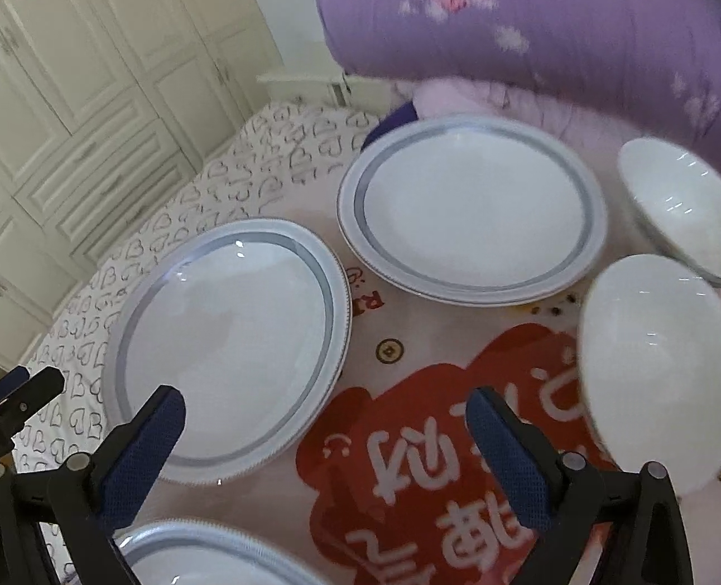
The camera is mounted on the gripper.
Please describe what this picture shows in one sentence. The picture shows white plates with grey rims and white bowls resting on a pink cloth with a red printed design, with a gripper in the foreground, a purple floral fabric behind, and cream-coloured cabinets in the background.
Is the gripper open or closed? The gripper is open.
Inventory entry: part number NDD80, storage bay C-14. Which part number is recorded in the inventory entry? NDD80
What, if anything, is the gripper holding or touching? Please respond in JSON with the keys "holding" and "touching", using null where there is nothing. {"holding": null, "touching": null}
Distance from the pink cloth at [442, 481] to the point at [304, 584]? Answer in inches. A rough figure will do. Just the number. 3
